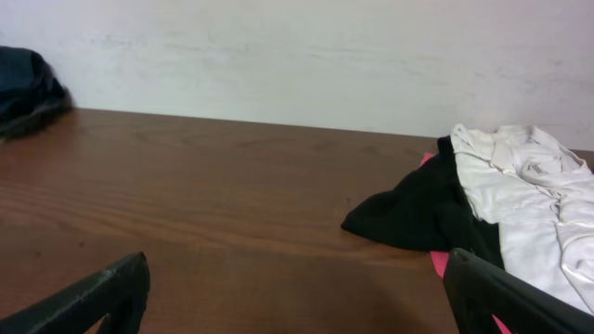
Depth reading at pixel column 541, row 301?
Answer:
From the lens, pixel column 541, row 301 is about 6.3 cm away.
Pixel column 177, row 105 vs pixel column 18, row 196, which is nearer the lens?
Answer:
Comparing how far pixel column 177, row 105 and pixel column 18, row 196 are from the camera, the nearer is pixel column 18, row 196.
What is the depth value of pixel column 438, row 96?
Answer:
From the lens, pixel column 438, row 96 is about 57.3 cm away.
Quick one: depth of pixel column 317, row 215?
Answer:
Seen from the camera, pixel column 317, row 215 lies at a depth of 38.3 cm.
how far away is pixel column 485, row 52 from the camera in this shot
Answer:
Judging by eye, pixel column 485, row 52 is 52.7 cm from the camera.
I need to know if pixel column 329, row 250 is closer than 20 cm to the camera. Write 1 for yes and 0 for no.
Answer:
0
